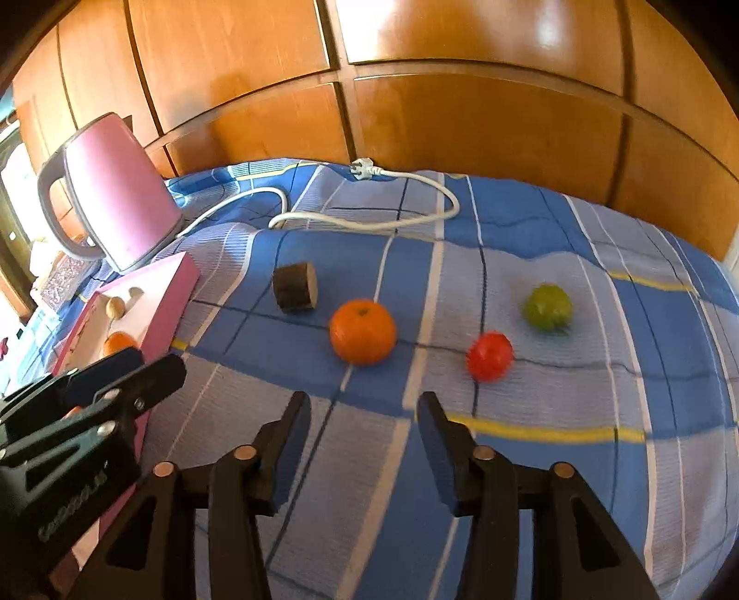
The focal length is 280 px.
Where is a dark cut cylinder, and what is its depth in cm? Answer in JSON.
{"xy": [296, 286], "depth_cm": 18.7}
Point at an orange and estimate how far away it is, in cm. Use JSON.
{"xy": [363, 331], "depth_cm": 15.3}
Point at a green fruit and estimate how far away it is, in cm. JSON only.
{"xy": [548, 307], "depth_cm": 15.1}
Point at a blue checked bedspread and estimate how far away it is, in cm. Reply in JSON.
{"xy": [530, 240], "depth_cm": 21.4}
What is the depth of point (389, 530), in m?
0.106
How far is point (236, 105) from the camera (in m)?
0.306
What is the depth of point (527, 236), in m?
0.219
